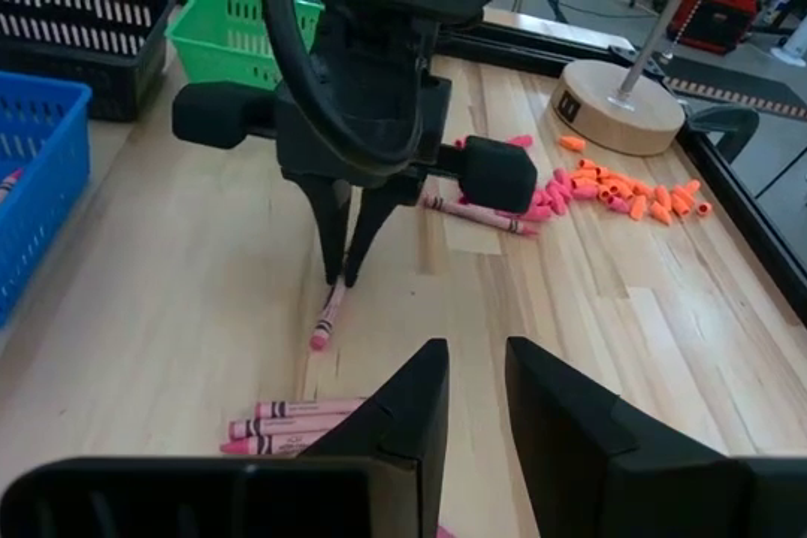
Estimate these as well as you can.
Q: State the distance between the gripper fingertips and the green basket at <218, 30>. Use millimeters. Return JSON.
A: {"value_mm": 444}
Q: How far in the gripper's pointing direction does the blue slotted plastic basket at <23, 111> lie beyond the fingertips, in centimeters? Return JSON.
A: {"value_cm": 20.5}
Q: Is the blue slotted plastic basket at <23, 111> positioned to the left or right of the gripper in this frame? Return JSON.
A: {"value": "left"}
